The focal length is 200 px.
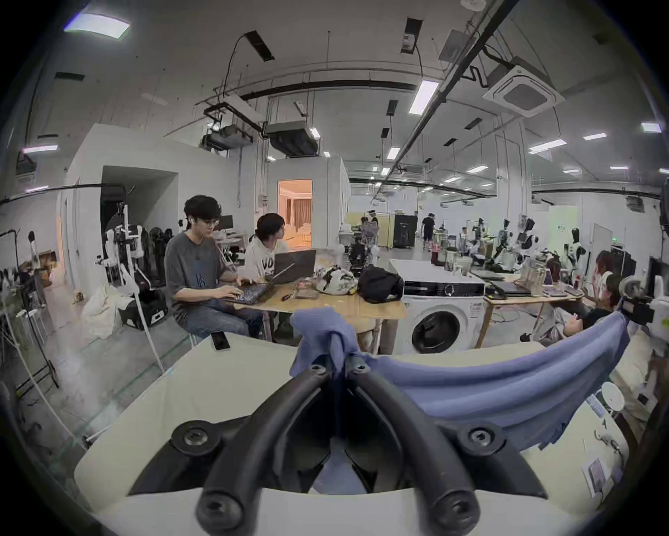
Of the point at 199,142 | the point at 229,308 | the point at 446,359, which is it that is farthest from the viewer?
the point at 199,142

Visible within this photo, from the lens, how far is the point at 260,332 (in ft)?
4.411

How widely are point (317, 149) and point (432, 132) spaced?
4849 millimetres

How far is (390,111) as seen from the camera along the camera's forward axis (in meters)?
5.356

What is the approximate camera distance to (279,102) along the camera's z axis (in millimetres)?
4558

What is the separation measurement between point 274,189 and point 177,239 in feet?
17.491

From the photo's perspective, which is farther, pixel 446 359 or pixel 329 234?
pixel 329 234

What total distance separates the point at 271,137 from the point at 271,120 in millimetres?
1346

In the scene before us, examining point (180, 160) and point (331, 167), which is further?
point (331, 167)

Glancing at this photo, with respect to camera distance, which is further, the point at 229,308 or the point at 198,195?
the point at 229,308

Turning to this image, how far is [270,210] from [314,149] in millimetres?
2324

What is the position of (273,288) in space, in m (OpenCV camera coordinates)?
(-0.378, 0.125, 1.192)

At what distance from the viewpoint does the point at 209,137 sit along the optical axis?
3.702 m

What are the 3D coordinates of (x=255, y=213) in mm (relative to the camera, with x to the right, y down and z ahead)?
(-2292, -1610, 5326)

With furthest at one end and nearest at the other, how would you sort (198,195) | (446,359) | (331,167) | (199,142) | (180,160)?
1. (331,167)
2. (199,142)
3. (180,160)
4. (198,195)
5. (446,359)

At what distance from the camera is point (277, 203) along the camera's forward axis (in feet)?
19.062

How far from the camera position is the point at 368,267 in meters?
1.155

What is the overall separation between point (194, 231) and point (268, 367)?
0.924 meters

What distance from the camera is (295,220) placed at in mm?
6251

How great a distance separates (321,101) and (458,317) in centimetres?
680.5

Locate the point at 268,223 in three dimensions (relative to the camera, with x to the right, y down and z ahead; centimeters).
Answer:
(-52.0, -35.7, 147.9)

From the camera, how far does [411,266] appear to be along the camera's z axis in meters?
1.409

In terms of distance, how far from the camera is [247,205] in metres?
5.241
